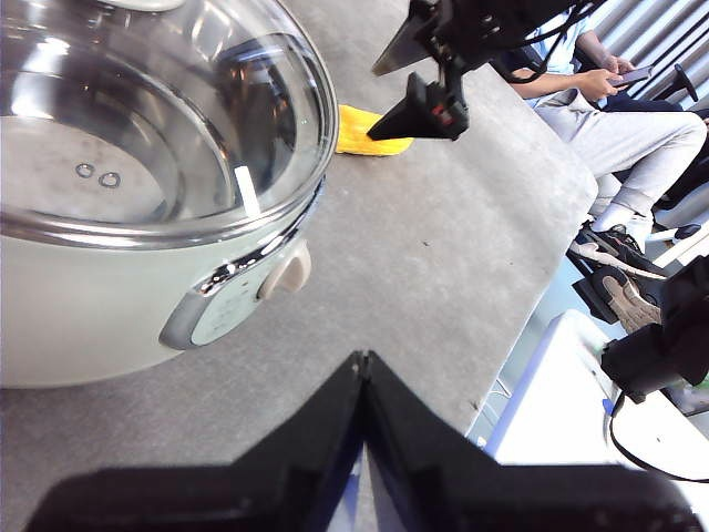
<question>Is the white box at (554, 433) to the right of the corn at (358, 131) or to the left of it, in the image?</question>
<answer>right</answer>
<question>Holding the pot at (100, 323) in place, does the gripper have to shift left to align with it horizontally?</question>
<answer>yes</answer>
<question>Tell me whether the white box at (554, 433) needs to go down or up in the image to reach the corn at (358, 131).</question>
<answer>up</answer>
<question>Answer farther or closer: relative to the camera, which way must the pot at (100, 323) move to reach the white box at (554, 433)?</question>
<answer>farther</answer>
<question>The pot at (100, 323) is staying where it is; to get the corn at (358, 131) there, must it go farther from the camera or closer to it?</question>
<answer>closer</answer>
